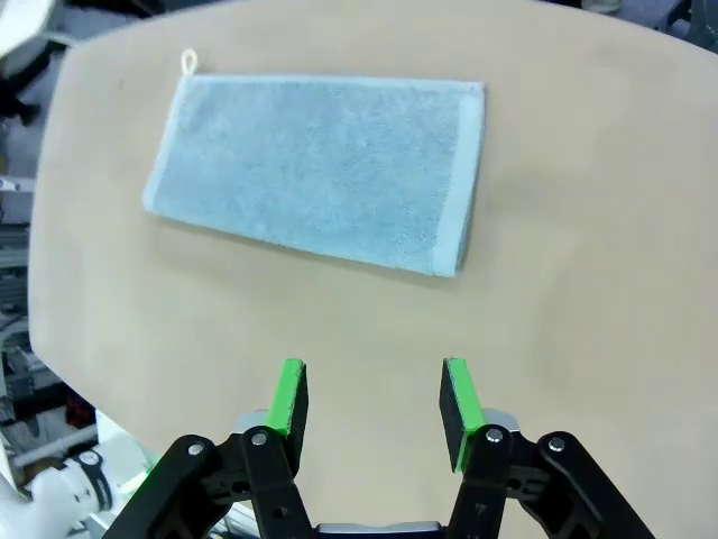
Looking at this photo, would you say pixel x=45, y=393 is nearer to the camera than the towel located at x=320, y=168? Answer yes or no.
No.

